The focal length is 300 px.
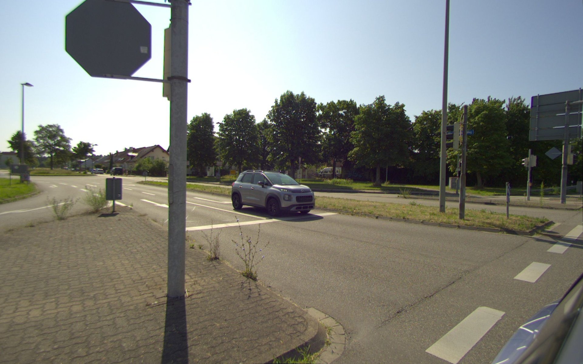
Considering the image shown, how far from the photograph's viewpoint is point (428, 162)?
45.4 m

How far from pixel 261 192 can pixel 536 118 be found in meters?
19.4

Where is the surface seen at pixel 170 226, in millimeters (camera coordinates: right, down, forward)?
(-3343, 1315, 8609)

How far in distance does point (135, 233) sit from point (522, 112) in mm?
51126

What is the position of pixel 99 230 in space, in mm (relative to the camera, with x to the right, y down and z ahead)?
(-4502, 1205, 7196)

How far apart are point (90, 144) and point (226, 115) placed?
39.8 m

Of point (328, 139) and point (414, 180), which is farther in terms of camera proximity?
point (328, 139)

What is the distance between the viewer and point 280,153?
4018 cm

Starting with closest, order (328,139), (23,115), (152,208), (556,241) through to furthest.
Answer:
1. (556,241)
2. (152,208)
3. (23,115)
4. (328,139)

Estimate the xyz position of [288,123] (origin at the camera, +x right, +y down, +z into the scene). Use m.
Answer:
(0.12, -6.66, 37.80)

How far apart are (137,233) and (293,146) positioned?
104ft

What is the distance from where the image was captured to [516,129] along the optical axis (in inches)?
1561

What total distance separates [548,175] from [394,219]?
177ft

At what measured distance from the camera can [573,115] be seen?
17938 millimetres

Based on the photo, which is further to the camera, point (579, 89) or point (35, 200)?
point (579, 89)

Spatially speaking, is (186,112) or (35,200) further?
(35,200)

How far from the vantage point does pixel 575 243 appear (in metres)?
6.86

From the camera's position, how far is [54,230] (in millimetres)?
7097

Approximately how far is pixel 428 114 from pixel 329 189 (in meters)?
27.4

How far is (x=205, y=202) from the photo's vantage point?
617 inches

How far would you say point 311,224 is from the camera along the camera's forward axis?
897 centimetres

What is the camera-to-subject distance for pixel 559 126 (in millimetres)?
18642

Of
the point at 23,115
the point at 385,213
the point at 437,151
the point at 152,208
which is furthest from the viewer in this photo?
the point at 437,151
